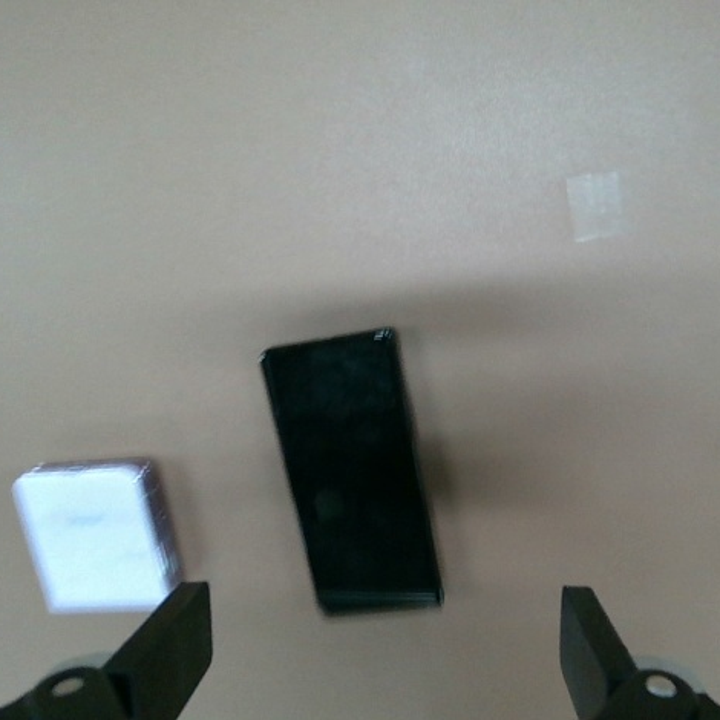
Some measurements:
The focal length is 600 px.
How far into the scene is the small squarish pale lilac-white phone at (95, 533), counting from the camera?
Approx. 0.332 m.
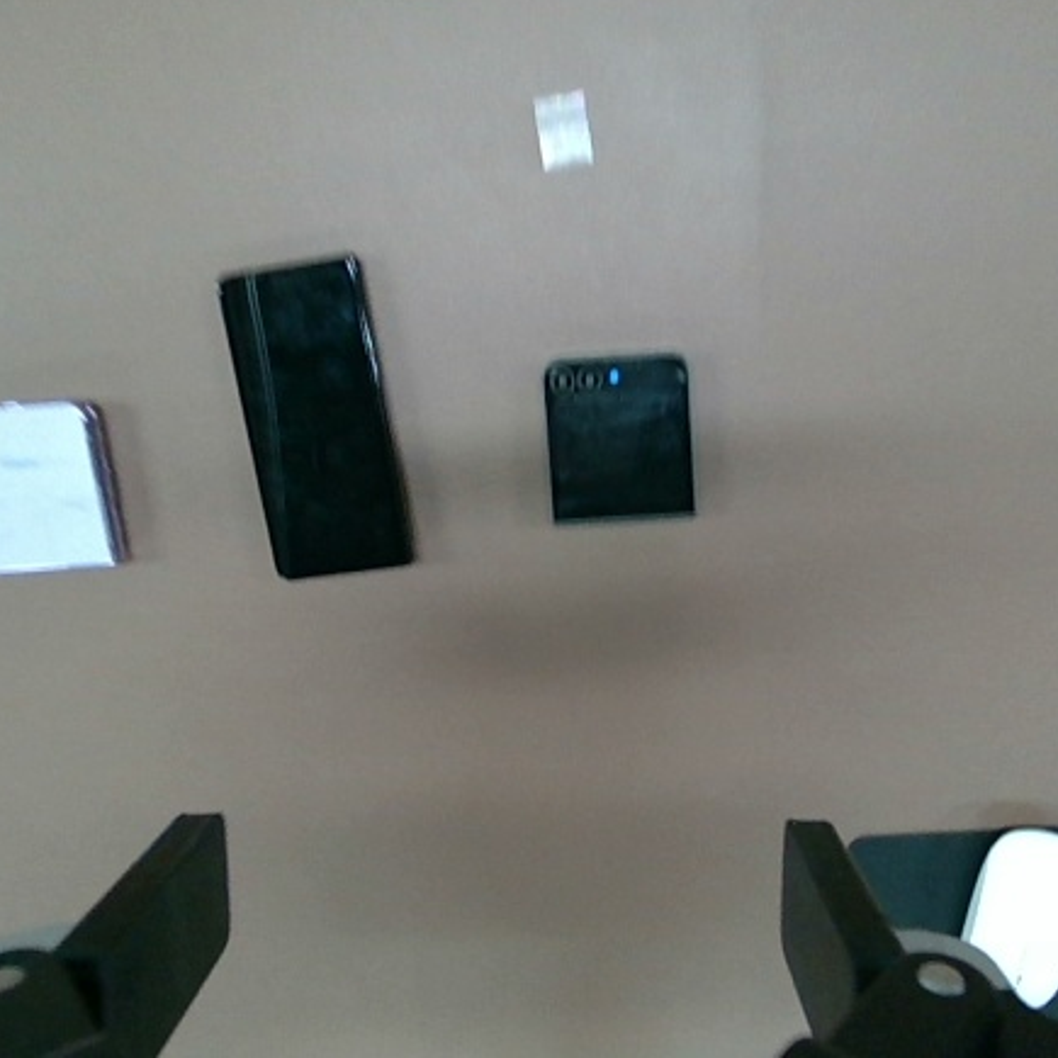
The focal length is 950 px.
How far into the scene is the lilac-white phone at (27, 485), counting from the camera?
Approx. 0.480 m.
